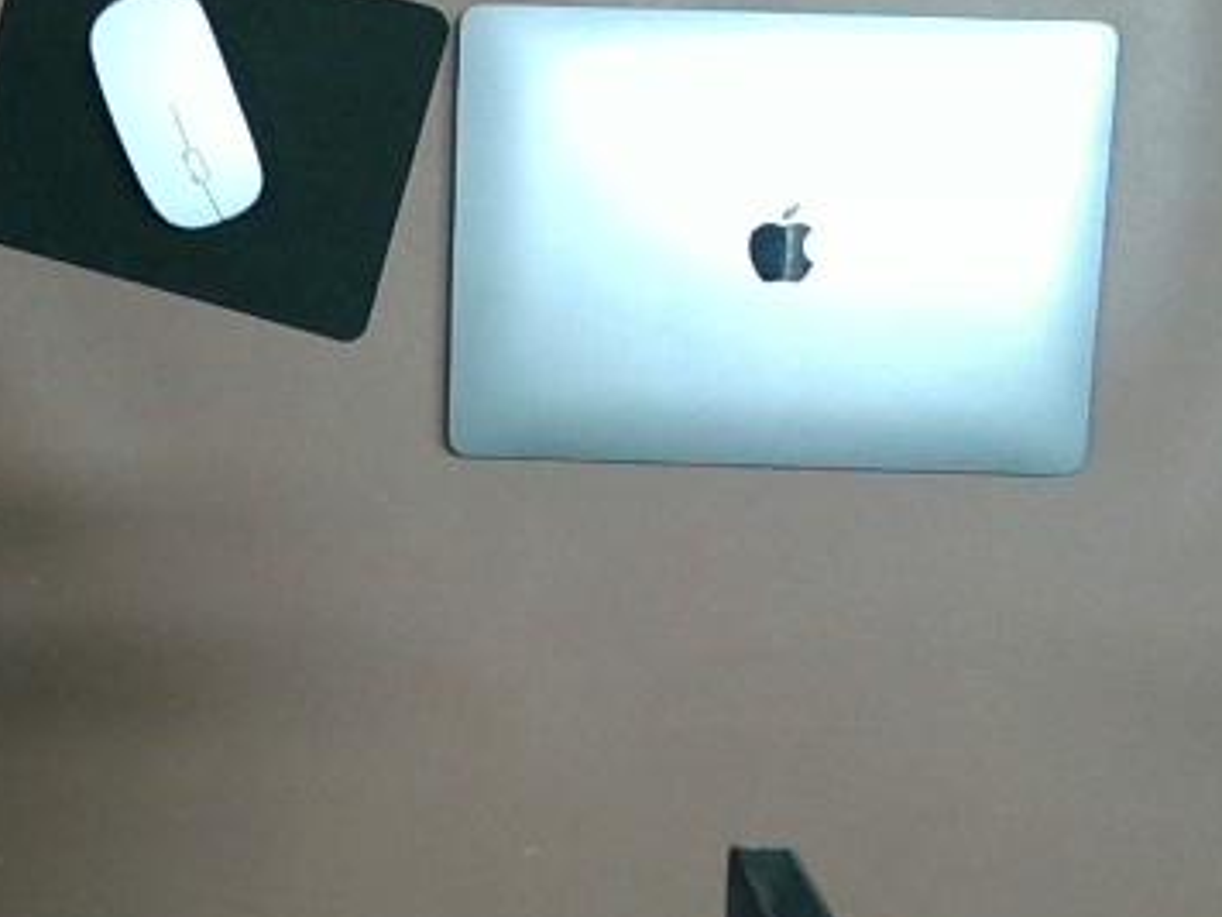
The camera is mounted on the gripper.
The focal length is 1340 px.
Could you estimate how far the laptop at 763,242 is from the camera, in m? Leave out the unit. 0.623
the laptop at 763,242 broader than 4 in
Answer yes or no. Yes.
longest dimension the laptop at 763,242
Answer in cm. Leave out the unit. 30.3
